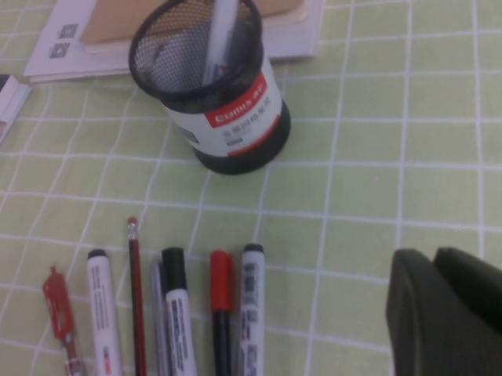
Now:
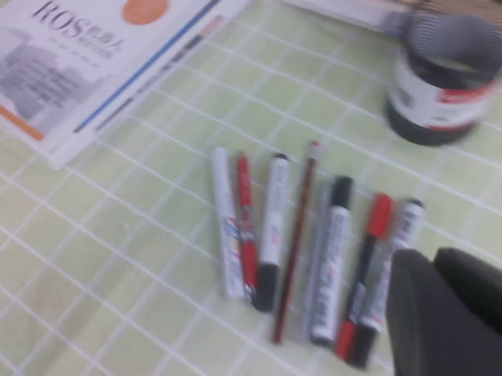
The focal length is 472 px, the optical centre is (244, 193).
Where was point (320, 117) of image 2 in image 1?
[131, 187]
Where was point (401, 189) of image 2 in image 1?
[237, 235]
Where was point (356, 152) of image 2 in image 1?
[179, 211]
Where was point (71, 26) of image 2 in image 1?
out of view
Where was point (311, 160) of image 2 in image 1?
[131, 243]
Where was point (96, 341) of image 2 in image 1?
out of view
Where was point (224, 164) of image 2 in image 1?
[37, 290]
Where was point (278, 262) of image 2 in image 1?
out of view
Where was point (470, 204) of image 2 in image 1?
[313, 221]
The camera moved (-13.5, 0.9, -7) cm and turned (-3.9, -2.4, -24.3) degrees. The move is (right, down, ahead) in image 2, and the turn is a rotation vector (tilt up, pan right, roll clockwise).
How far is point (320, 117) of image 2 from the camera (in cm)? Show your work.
Same point in image 1: (131, 187)
Lens distortion: small
Without the rotation = (131, 187) rotated by (3.9, 2.4, 24.3) degrees = (170, 114)
Disparity in x = 170 - 320 = -150 px
Pixels from centre = 170 - 244 = -74 px
Depth = (focal length · move right - pixels from centre · move ahead) / disparity = (472 · (-13.5) - (-74) · (-7)) / (-150) = (-6372 - 518) / (-150) = -6890 / (-150) = 45.9 cm
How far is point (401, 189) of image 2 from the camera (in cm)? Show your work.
Same point in image 1: (237, 235)
Lens distortion: small
Without the rotation = (237, 235) rotated by (3.9, 2.4, 24.3) degrees = (246, 201)
Disparity in x = 246 - 401 = -155 px
Pixels from centre = 246 - 244 = 2 px
Depth = (focal length · move right - pixels from centre · move ahead) / disparity = (472 · (-13.5) - 2 · (-7)) / (-155) = (-6372 - (-14)) / (-155) = -6358 / (-155) = 41.0 cm
